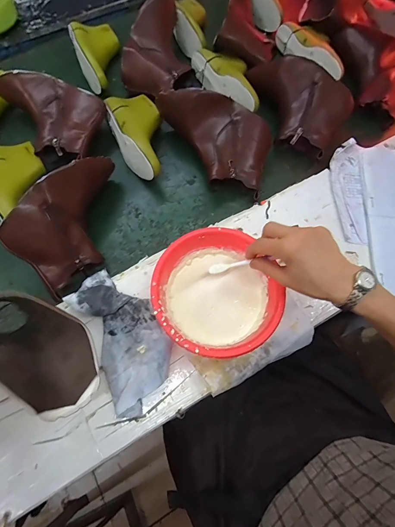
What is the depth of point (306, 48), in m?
0.682
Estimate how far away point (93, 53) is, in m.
0.671
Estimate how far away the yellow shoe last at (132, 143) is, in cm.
60.8
